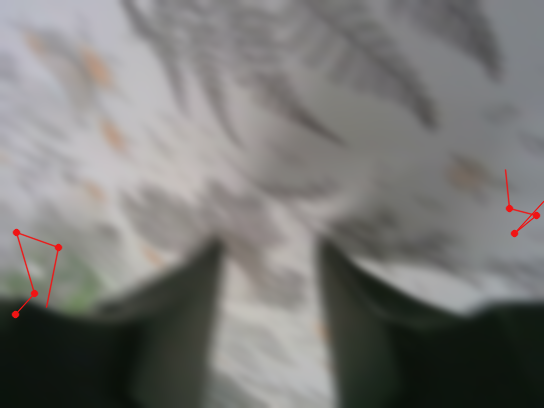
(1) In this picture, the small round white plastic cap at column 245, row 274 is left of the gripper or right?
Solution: left
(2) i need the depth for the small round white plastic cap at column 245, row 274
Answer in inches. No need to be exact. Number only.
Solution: 8
